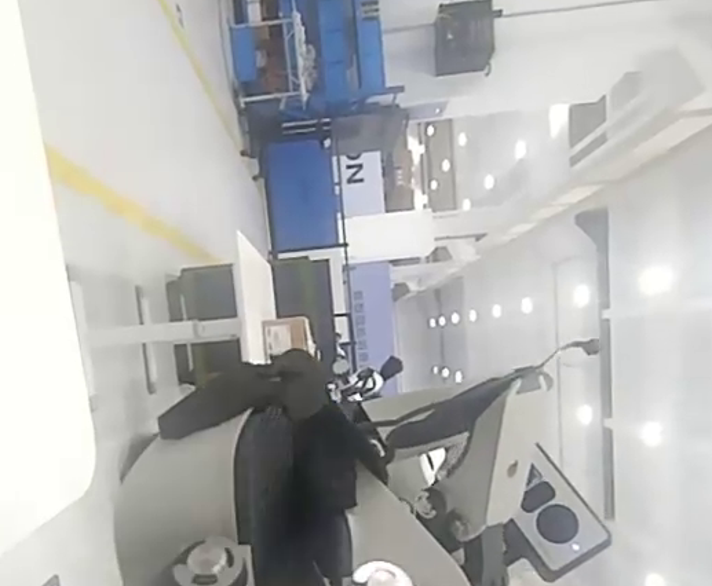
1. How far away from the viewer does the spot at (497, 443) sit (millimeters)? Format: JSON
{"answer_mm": 176}
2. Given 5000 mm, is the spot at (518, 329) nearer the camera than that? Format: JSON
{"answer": false}
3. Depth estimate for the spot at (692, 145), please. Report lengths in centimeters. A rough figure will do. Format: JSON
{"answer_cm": 565}
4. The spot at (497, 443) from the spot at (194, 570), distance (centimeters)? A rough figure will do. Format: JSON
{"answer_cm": 11}
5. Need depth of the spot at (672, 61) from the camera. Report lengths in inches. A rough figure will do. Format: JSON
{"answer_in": 217}
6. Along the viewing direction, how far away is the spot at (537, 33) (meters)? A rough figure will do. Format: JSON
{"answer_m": 5.77}
